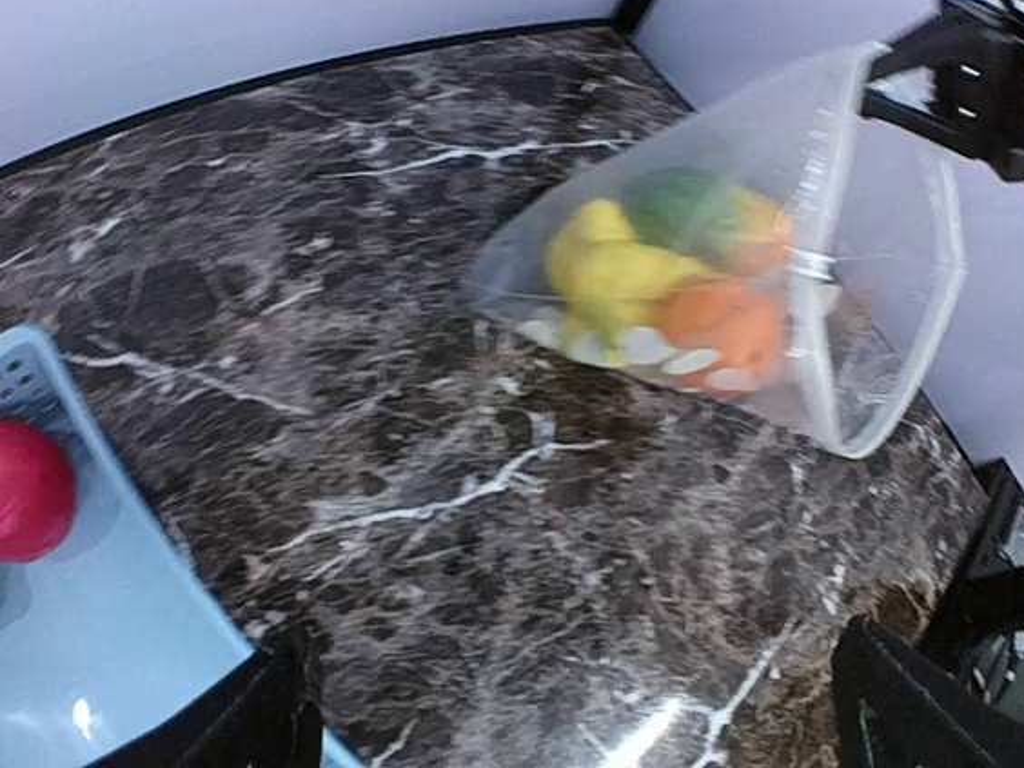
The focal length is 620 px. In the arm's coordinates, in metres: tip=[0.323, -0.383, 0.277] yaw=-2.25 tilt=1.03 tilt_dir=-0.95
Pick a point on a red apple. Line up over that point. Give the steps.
Red apple: pixel (39, 485)
Spot straight below the gripper: (386, 669)
Offset right in the image ≈ -0.186 m
Offset up in the image ≈ 0.053 m
Image right, in the arm's axes = (cos(yaw), sin(yaw)) = (cos(-2.25), sin(-2.25)) = (-0.628, -0.778)
Image up, in the arm's axes = (-sin(yaw), cos(yaw)) = (0.778, -0.628)
Move = offset right × image right + offset up × image up = -0.186 × (-0.628, -0.778) + 0.053 × (0.778, -0.628) = (0.158, 0.111) m
Target = tip + move = (0.323, -0.383) + (0.158, 0.111) = (0.481, -0.272) m
Length of the move = √(0.158² + 0.111²) = 0.193 m
Lined up before moving (within 0.02 m)? 0.193 ≥ 0.02, so no
